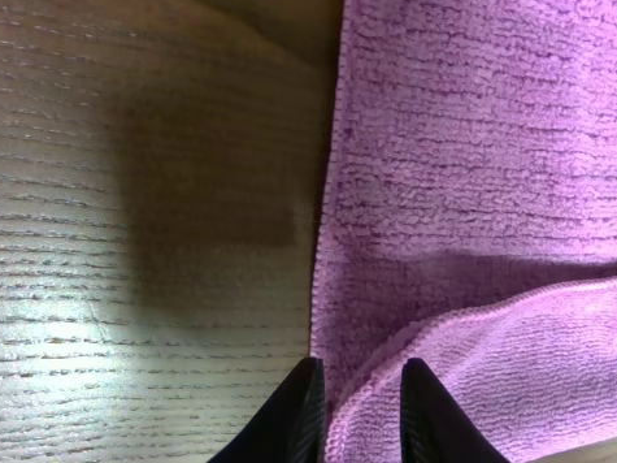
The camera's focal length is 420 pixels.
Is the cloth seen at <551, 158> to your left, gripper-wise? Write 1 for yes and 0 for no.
0

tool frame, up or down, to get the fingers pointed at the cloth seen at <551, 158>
up

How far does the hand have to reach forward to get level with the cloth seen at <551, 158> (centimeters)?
7 cm

